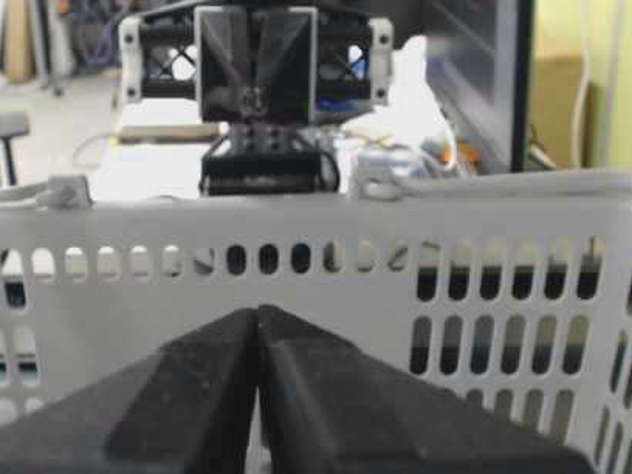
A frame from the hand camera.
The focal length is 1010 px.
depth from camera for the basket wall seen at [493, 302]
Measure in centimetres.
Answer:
40.2 cm
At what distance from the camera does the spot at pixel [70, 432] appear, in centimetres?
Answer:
9.0 cm
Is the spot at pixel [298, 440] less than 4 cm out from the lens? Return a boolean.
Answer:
false
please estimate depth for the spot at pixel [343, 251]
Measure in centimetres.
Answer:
39.2 cm
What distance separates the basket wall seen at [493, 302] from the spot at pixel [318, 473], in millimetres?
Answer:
318 mm
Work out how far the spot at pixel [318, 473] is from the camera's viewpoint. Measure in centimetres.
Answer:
9.1 cm
